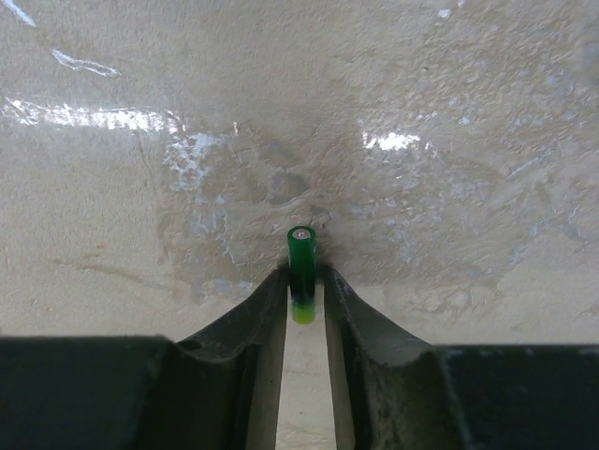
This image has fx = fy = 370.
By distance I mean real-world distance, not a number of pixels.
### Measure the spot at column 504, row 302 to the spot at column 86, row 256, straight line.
Around 0.18 m, point to point.

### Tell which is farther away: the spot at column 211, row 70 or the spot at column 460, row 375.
It's the spot at column 211, row 70.

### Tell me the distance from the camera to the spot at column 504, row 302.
0.16 m or so.

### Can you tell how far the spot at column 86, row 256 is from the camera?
0.14 m or so.

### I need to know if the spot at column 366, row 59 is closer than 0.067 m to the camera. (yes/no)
No.

